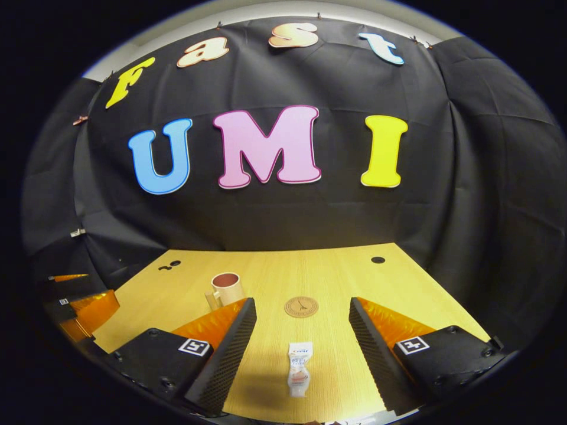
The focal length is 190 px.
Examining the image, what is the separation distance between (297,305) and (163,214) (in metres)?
0.69

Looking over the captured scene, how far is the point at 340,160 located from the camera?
2.029ft

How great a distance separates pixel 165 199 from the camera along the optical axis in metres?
0.69

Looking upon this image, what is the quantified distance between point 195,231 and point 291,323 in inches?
22.96

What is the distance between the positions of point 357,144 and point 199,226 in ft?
2.31

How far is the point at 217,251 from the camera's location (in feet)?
2.64

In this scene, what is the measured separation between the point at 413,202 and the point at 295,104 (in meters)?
0.62

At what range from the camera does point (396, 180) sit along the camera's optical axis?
624 mm

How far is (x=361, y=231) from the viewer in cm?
71.9

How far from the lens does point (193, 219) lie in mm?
728

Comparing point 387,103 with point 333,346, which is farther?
point 387,103

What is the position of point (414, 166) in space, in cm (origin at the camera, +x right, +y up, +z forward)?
(50.3, 20.9, 59.7)

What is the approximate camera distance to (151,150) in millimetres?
591

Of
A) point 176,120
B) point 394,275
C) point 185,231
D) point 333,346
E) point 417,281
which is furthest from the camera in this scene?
point 185,231

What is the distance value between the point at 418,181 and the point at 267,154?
594mm

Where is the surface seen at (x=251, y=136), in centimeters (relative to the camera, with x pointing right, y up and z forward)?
(-10.9, 28.7, 58.8)

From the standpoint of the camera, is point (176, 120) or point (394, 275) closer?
point (394, 275)

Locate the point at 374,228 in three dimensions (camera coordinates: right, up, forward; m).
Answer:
(0.366, -0.071, 0.709)

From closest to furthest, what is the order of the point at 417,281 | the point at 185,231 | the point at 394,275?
the point at 417,281
the point at 394,275
the point at 185,231

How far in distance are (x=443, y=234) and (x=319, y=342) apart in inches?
27.82

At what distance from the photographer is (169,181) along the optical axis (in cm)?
64.6

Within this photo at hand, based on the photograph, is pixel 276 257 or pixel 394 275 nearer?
pixel 394 275

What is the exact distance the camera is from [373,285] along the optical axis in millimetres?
472
